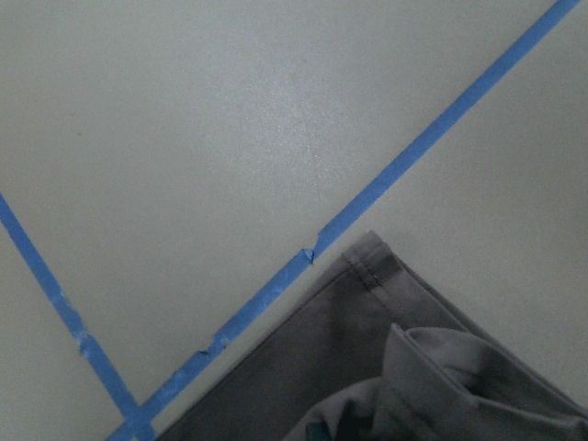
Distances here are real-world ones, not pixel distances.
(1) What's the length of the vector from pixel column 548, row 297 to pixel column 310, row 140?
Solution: The distance is about 15.3 cm.
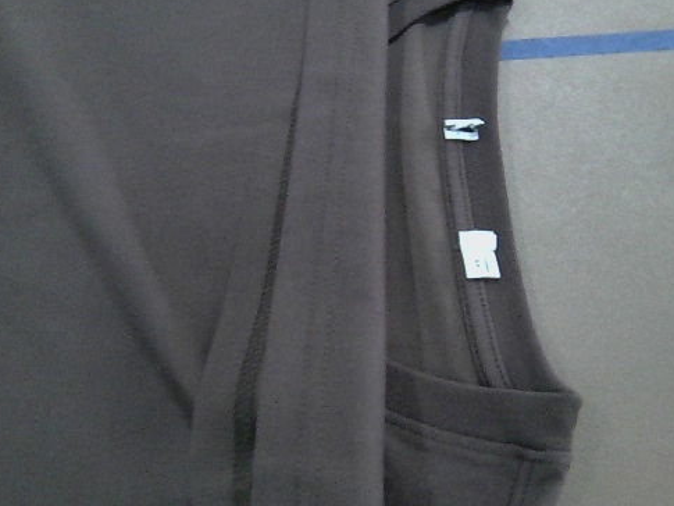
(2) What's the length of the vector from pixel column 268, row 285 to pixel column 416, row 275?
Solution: The distance is about 5.5 cm.
